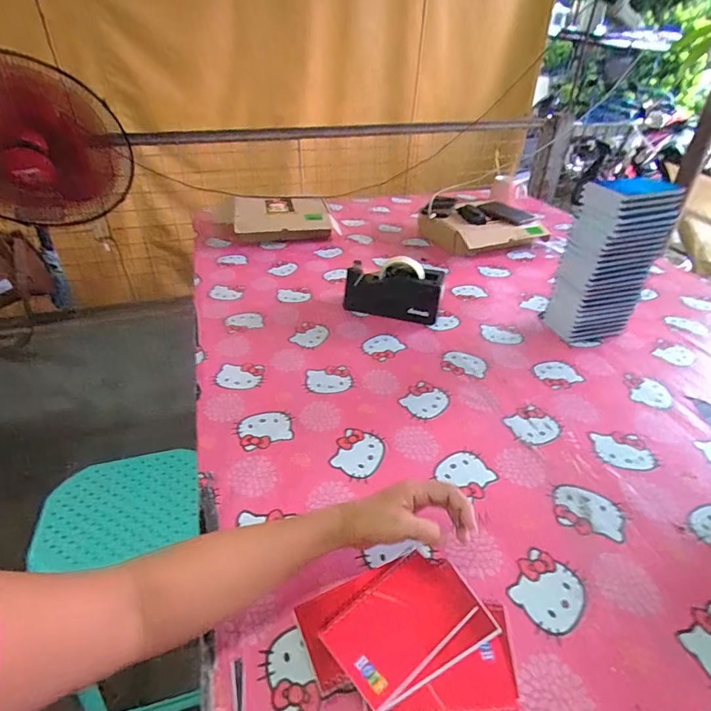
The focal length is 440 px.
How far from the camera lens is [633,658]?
42.8 centimetres

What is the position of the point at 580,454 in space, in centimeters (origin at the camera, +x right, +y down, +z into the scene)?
(32.5, 14.2, 64.2)

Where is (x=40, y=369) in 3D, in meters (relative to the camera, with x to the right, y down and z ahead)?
(-1.190, 0.053, 1.680)

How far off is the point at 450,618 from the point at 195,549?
0.243m

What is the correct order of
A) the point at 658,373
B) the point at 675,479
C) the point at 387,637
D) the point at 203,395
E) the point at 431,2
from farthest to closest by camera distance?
the point at 431,2 → the point at 658,373 → the point at 203,395 → the point at 675,479 → the point at 387,637

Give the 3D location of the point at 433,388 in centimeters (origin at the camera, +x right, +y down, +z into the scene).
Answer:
(13.3, 5.6, 75.3)

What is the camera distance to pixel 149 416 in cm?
185.0

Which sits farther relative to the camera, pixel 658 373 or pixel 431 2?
pixel 431 2

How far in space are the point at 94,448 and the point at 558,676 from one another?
1.884 metres

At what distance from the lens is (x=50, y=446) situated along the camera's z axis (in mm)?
1767

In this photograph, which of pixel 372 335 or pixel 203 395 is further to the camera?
pixel 372 335

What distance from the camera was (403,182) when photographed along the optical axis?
69.18 inches

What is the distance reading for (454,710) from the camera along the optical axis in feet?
1.250

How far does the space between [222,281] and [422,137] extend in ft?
3.450

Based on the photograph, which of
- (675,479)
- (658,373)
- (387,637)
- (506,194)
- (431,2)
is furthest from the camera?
(431,2)

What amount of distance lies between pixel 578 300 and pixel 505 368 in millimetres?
197

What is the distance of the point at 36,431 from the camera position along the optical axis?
68.68 inches

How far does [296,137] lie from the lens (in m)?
1.494

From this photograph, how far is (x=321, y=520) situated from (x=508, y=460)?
32.6 centimetres

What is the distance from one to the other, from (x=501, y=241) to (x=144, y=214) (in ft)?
3.950

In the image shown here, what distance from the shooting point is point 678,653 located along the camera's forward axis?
0.431 m

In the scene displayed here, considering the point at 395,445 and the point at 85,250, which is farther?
the point at 85,250

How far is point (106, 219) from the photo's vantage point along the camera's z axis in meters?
1.527
